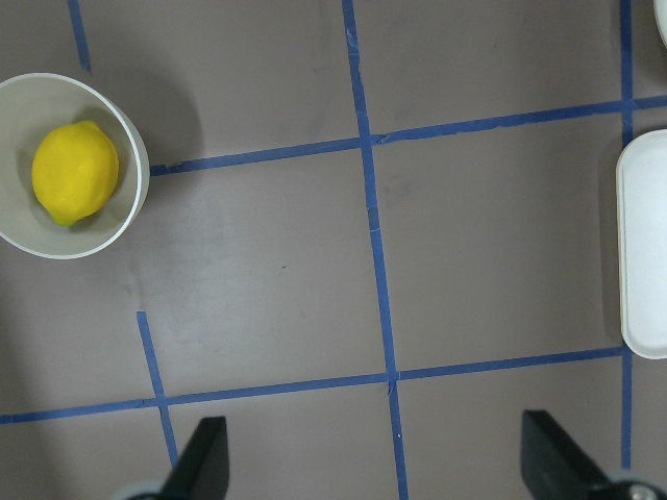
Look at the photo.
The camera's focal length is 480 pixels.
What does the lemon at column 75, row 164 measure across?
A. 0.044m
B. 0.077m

B.

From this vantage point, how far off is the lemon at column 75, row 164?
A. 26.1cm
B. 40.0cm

B.

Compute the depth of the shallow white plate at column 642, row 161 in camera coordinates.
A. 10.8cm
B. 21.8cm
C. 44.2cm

C.

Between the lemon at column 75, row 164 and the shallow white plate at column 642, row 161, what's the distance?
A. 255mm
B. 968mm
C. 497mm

C.

